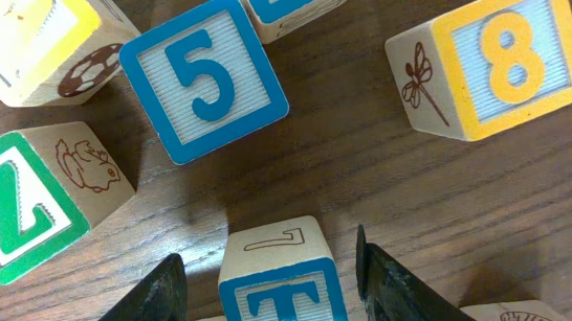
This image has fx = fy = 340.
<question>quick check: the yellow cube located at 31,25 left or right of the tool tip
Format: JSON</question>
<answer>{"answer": "left"}</answer>
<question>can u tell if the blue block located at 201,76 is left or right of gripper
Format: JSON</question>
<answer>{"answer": "left"}</answer>
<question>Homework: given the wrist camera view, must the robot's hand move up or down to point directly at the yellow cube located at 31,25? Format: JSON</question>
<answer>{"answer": "up"}</answer>
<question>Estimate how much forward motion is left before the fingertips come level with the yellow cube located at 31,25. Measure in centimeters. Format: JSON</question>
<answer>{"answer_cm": 0.5}</answer>
